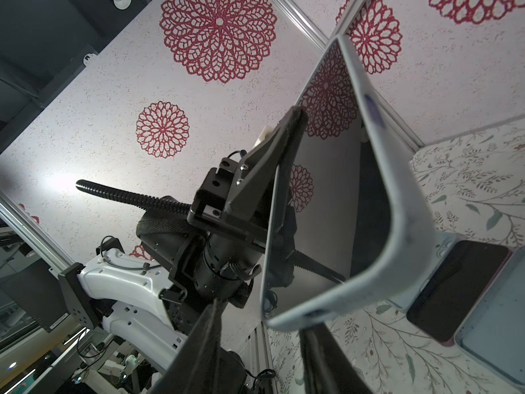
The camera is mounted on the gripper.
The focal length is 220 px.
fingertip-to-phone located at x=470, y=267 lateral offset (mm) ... 291 right
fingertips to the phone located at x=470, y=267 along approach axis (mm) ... 171
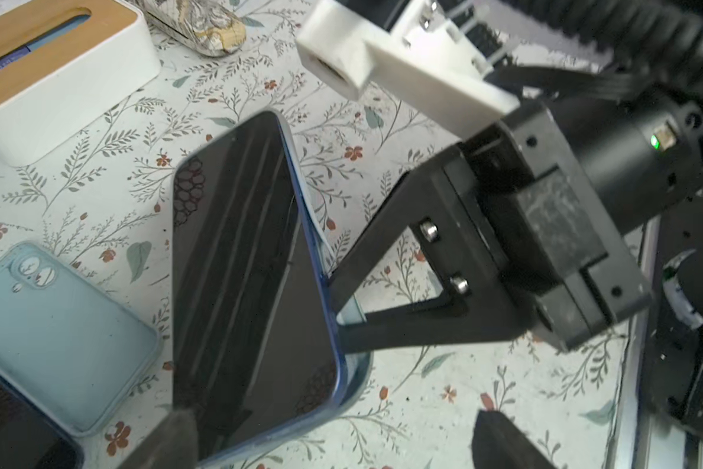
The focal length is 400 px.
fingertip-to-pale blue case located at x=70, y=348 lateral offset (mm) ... 191 left
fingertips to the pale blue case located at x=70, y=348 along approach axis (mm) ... 147
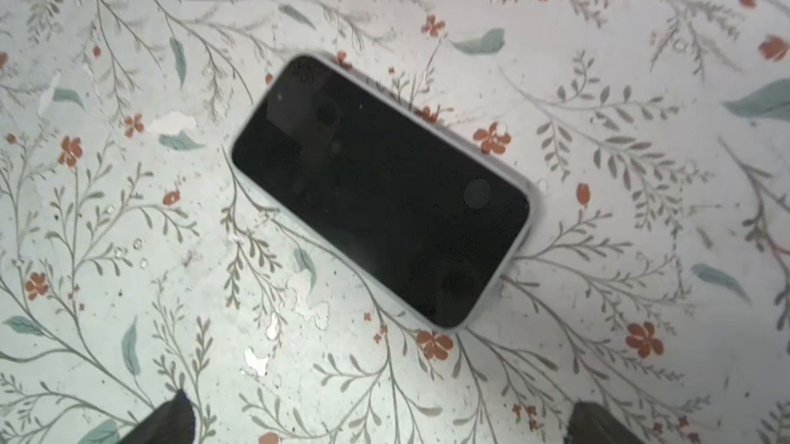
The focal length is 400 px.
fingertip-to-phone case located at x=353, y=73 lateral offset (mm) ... 18 left
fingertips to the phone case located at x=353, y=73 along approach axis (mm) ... 165
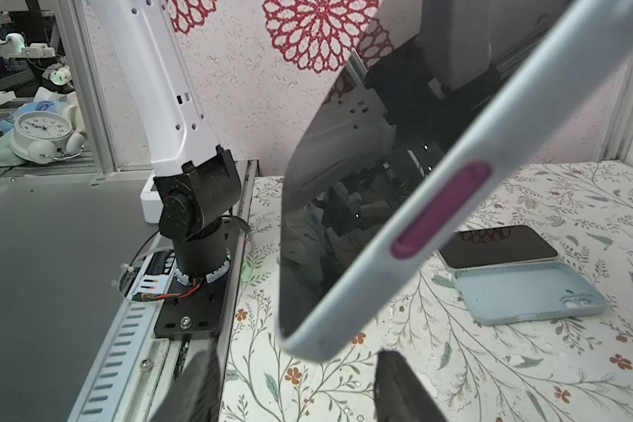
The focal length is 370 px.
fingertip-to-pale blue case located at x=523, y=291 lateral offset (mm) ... 260 right
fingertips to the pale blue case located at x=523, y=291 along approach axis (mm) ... 266
